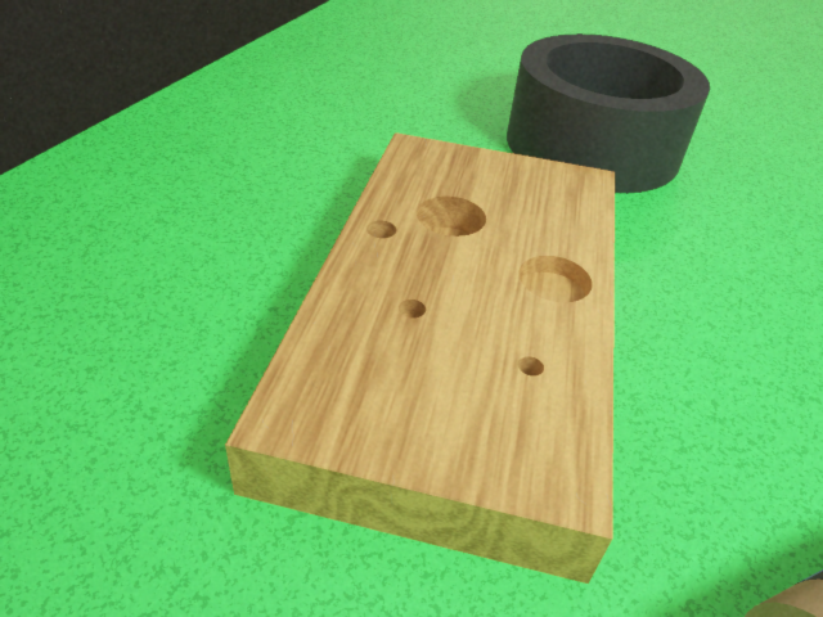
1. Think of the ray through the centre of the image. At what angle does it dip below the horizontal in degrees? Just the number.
42
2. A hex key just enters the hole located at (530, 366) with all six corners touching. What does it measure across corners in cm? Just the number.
0.9
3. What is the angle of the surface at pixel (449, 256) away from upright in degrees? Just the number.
90
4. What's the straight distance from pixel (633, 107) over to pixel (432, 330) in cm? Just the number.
18.0
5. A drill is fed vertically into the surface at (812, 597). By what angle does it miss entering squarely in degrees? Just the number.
49
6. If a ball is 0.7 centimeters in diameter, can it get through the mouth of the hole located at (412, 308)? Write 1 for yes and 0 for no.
1
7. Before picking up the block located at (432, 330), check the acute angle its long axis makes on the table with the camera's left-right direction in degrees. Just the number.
77
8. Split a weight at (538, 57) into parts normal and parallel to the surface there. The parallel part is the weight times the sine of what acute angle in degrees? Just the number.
1
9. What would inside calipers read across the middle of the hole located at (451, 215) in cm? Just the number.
3.0
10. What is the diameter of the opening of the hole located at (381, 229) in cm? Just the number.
1.3
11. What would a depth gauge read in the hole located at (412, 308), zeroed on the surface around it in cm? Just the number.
0.7
